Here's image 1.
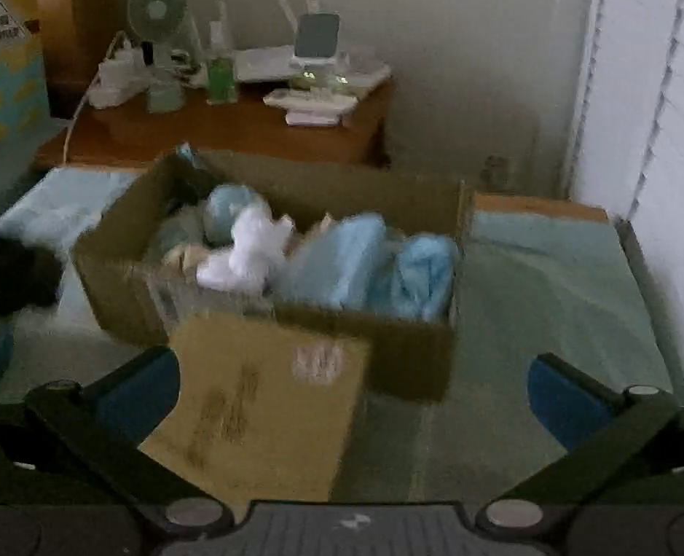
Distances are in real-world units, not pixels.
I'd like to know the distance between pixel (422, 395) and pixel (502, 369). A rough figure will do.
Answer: Approx. 0.05 m
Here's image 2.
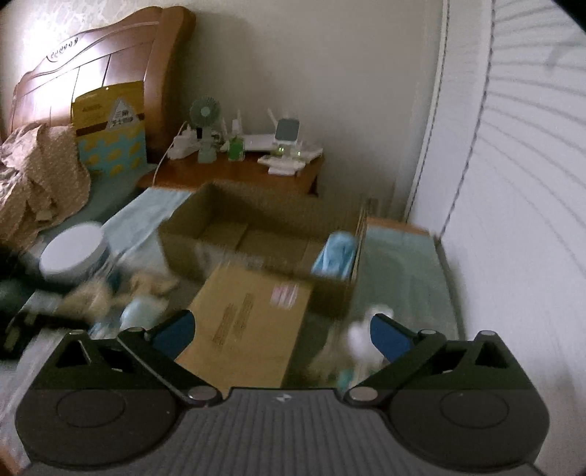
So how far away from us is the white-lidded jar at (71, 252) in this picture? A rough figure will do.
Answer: Approx. 0.25 m
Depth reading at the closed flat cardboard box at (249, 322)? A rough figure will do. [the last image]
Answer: Approx. 0.21 m
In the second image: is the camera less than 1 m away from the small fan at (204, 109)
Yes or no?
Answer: Yes
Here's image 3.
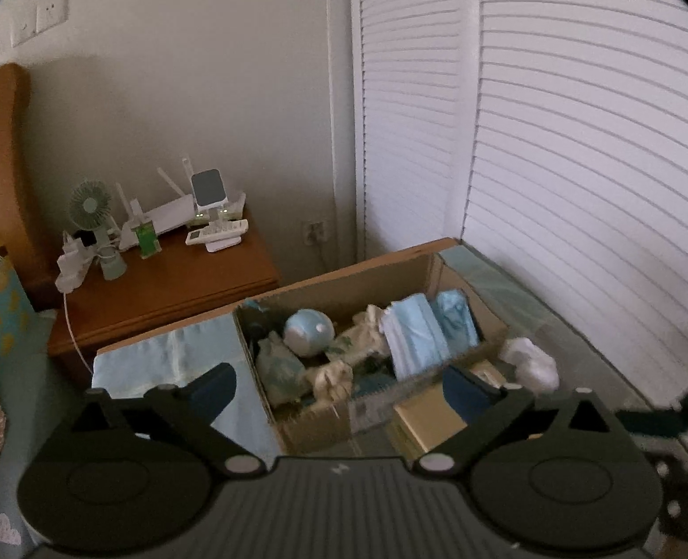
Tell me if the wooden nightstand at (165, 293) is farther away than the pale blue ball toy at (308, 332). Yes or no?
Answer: Yes
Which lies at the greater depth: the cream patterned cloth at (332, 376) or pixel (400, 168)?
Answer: Pixel (400, 168)
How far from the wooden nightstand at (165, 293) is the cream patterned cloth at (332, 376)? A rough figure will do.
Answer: Approx. 0.41 m
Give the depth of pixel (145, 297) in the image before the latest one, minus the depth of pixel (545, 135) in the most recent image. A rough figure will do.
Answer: -0.08 m
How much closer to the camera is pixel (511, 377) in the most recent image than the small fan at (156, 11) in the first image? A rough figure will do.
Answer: 0.42 m
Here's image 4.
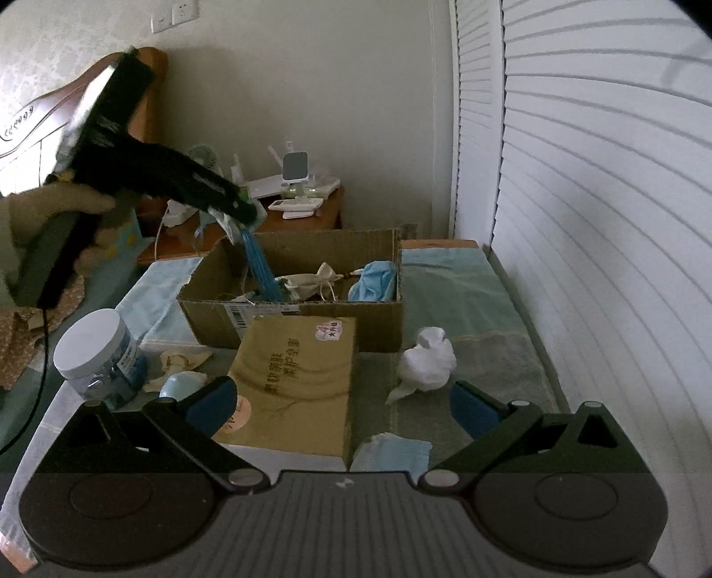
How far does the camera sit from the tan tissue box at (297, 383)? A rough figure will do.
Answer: Approx. 0.22 m
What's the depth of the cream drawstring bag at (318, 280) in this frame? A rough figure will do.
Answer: Approx. 0.37 m
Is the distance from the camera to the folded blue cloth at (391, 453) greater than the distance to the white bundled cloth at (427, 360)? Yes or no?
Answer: No
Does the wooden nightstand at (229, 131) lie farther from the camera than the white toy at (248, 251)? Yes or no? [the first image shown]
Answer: Yes
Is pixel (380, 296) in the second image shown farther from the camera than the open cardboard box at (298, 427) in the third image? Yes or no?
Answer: Yes
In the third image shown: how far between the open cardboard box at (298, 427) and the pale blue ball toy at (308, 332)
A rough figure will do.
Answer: Approx. 0.10 m
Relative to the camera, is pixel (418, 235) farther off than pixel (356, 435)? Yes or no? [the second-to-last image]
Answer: Yes
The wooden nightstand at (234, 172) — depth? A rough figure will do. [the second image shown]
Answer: Approx. 0.73 m
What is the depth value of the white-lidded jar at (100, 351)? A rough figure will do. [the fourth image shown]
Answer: Approx. 0.25 m
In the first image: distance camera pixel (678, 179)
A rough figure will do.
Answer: Approx. 0.34 m
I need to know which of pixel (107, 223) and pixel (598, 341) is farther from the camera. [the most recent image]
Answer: Pixel (598, 341)
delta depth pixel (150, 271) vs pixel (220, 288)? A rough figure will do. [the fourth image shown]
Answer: Approx. 0.11 m
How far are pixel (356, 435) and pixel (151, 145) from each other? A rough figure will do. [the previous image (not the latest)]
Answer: Approx. 0.79 m
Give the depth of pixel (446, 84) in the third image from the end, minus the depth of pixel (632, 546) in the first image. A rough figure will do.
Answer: 0.49 m
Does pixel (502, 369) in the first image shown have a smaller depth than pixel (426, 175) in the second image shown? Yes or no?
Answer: Yes
